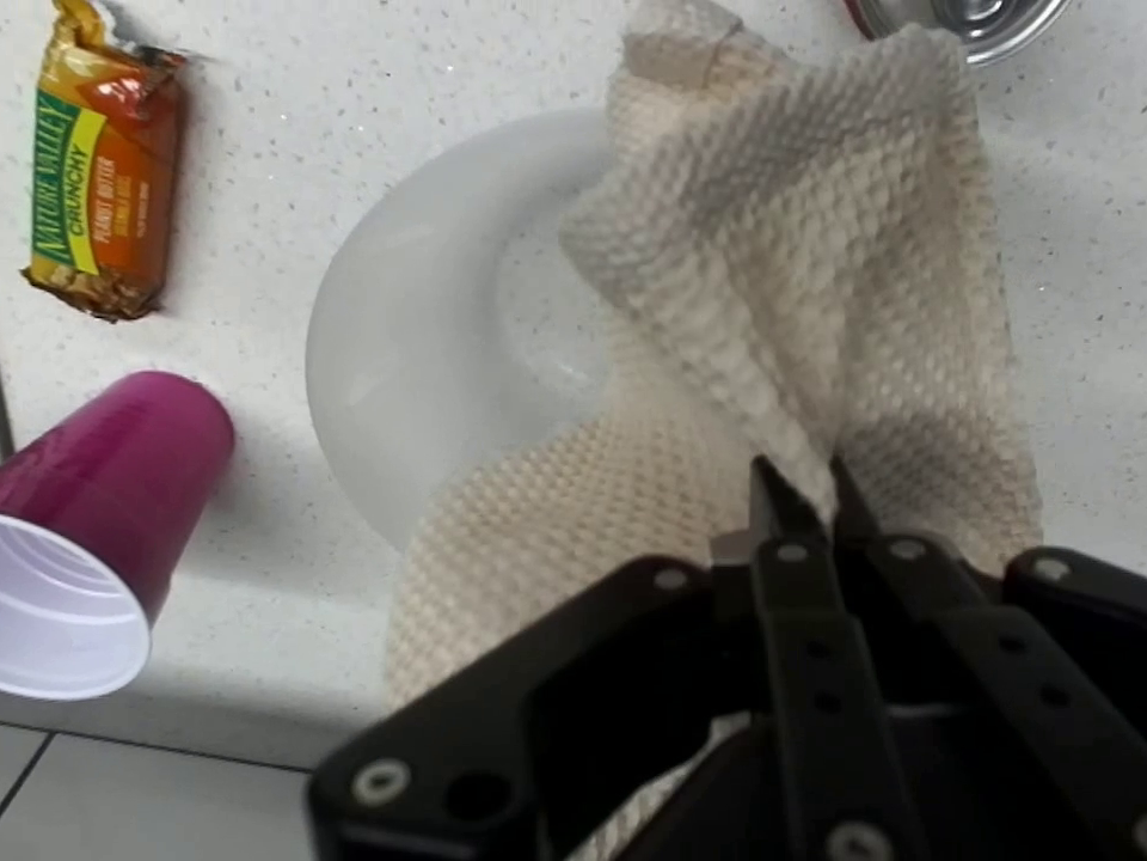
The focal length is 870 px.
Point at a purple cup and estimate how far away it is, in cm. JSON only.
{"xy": [20, 575], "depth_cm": 34.6}
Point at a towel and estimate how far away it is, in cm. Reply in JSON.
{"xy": [780, 234], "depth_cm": 15.7}
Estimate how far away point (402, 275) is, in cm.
29.0
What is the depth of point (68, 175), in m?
0.312
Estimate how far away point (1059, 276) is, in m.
0.350
